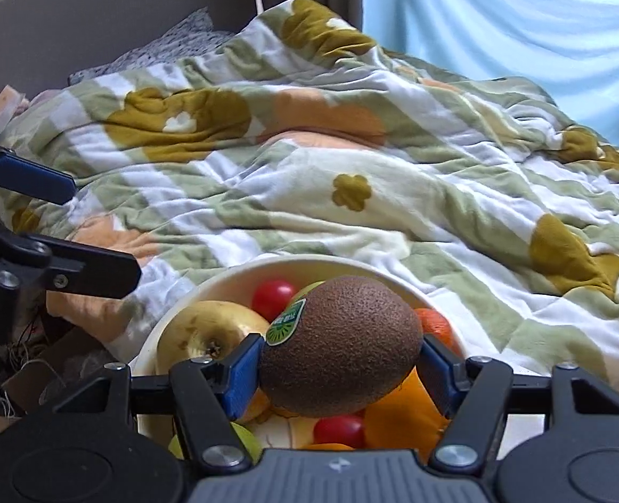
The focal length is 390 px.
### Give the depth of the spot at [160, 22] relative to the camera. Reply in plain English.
The camera is separated from the spot at [160, 22] by 102.3 cm.

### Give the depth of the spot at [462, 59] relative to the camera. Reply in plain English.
The camera is separated from the spot at [462, 59] by 118.1 cm.

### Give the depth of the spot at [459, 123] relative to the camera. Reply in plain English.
The camera is separated from the spot at [459, 123] by 71.7 cm.

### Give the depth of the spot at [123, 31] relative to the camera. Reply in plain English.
The camera is separated from the spot at [123, 31] by 94.0 cm.

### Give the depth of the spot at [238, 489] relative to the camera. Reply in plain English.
The camera is separated from the spot at [238, 489] by 5.0 cm.

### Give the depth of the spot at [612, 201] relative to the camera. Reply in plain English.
The camera is separated from the spot at [612, 201] by 63.8 cm.

